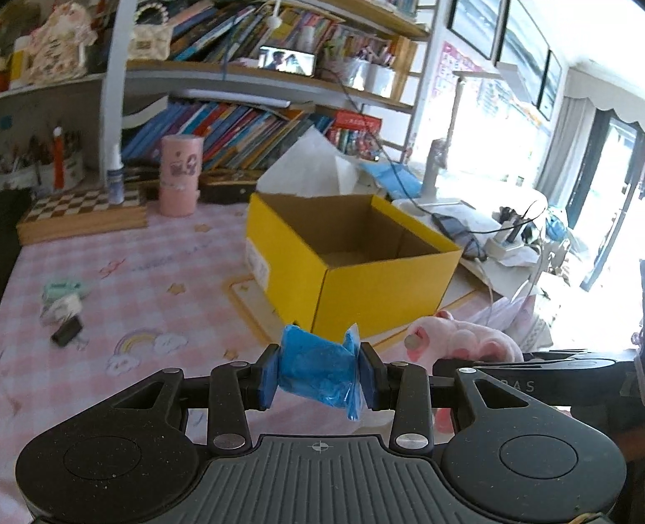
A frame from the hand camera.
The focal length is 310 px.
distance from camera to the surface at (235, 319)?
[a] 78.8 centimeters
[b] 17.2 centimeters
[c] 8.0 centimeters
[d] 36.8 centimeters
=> d
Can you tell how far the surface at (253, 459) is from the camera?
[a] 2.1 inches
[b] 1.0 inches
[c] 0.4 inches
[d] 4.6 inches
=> a
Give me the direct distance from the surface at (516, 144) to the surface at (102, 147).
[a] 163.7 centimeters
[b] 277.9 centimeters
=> b
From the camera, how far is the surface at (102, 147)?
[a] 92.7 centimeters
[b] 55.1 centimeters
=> b
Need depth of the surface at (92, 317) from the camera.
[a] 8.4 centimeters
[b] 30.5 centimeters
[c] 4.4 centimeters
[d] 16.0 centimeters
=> b
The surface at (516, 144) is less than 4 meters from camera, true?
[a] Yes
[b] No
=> a
